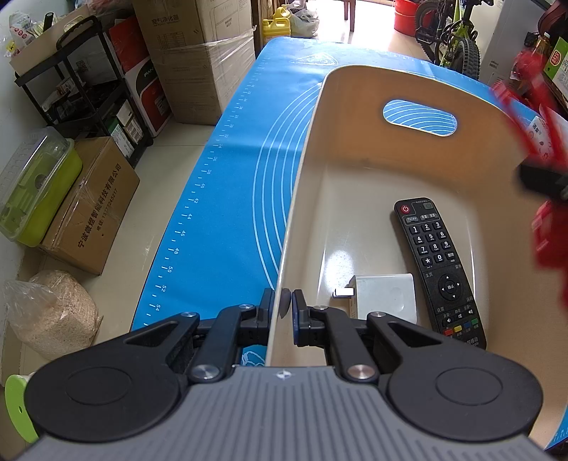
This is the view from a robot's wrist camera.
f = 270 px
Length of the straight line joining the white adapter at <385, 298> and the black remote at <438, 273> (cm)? About 6.0cm.
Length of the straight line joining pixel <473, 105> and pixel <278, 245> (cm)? About 23.5cm.
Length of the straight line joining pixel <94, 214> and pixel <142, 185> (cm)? About 23.9cm.
